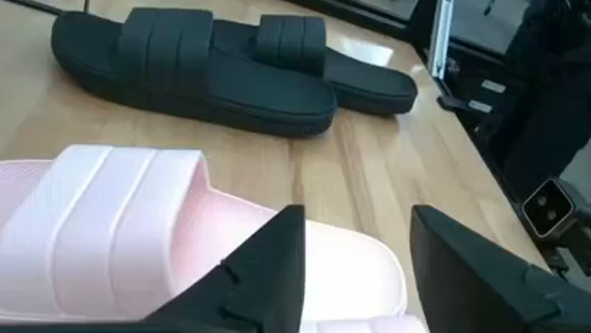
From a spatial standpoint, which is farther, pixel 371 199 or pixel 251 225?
pixel 371 199

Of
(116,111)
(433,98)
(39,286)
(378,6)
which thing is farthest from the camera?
(378,6)

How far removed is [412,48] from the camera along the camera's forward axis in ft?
2.47

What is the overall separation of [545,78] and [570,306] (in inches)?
33.94

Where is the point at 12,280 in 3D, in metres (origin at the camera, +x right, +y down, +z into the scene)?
(-0.113, 0.045, 0.193)

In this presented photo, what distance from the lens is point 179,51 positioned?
359 millimetres

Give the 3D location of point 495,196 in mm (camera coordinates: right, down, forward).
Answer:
(200, 30, 457)

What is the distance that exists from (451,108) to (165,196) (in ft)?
1.54

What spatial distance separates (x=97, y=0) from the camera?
1.611ft

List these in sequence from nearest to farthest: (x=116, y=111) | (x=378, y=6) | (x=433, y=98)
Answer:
(x=116, y=111), (x=433, y=98), (x=378, y=6)

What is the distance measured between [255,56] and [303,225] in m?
0.38

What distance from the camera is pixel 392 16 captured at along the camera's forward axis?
31.18 inches

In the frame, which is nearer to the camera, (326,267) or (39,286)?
(39,286)

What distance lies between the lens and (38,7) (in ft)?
1.43

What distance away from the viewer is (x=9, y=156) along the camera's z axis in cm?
29.4

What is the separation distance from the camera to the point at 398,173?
42.8cm

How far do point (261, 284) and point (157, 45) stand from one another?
1.066ft

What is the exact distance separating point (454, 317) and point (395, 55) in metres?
0.66

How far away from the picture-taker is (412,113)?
21.46 inches

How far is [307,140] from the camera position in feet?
1.38

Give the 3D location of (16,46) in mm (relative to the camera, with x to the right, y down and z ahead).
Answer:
(-224, -97, 382)

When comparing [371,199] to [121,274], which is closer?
[121,274]

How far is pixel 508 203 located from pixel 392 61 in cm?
29.4
